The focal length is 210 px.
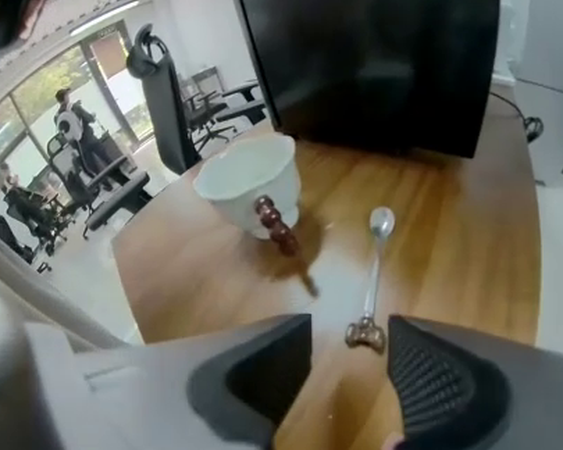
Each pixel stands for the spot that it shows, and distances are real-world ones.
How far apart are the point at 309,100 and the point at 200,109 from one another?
8.314ft

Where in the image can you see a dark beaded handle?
(274, 221)

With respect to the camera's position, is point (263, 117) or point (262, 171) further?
point (263, 117)

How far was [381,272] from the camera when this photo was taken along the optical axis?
0.541 ft

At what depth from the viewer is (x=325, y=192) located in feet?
0.855

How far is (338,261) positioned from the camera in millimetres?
189

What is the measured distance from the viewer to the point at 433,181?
0.207 metres

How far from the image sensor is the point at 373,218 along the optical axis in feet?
0.632

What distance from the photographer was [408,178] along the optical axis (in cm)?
22.5

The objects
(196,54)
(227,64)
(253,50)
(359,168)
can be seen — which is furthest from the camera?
(196,54)

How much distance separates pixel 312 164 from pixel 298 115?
0.336ft

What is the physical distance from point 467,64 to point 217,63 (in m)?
3.877

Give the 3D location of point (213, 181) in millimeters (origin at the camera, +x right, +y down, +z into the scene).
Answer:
(-72, -45, 222)

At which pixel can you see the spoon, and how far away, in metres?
(376, 272), 0.167 metres

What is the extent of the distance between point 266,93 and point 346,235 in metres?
0.311

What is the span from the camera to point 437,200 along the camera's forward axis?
187 millimetres

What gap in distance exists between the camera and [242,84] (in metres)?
2.848

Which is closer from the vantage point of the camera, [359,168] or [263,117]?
[359,168]

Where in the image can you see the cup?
(249, 179)

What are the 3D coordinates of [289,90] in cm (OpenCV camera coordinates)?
(0.3, -21.9, 31.2)
